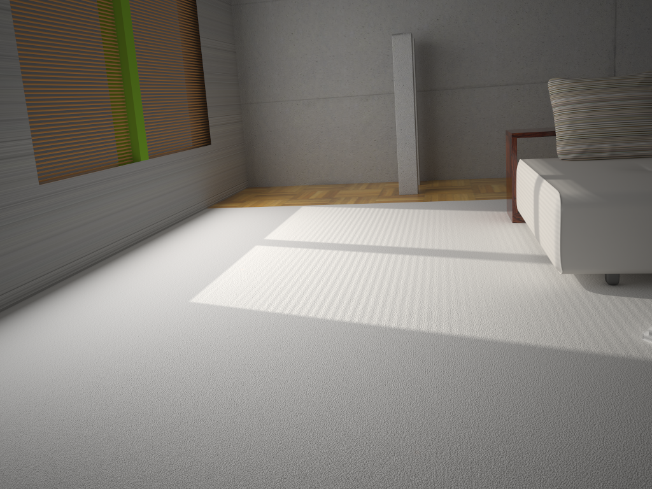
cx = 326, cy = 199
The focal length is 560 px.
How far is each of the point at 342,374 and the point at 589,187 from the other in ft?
5.63

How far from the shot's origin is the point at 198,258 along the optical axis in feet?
13.4

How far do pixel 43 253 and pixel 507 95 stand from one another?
5181mm

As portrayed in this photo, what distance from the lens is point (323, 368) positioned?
90.4 inches

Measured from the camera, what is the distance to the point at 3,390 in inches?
90.5

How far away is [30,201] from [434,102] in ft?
15.4

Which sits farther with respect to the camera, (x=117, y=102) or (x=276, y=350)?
(x=117, y=102)

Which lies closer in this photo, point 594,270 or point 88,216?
point 594,270

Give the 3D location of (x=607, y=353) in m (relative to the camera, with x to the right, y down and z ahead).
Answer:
(1.13, 0.62, 2.25)

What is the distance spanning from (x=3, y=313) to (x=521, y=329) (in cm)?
281

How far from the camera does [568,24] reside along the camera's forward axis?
6.33m

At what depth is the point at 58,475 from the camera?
1729mm

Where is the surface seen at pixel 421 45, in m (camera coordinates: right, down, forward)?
(1.13, -1.83, 6.68)

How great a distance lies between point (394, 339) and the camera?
252cm

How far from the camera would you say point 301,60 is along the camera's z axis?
6.99 metres

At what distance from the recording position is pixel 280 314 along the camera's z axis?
2915 millimetres

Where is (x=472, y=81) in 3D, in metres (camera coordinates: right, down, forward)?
(1.73, -1.40, 6.64)

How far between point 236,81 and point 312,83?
97cm

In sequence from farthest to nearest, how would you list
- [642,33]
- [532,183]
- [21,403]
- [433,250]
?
[642,33] > [433,250] > [532,183] > [21,403]

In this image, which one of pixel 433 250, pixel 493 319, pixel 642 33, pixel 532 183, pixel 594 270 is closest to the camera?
pixel 493 319

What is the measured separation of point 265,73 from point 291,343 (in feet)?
16.8

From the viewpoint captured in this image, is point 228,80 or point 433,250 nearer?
point 433,250

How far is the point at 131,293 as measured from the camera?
11.2ft
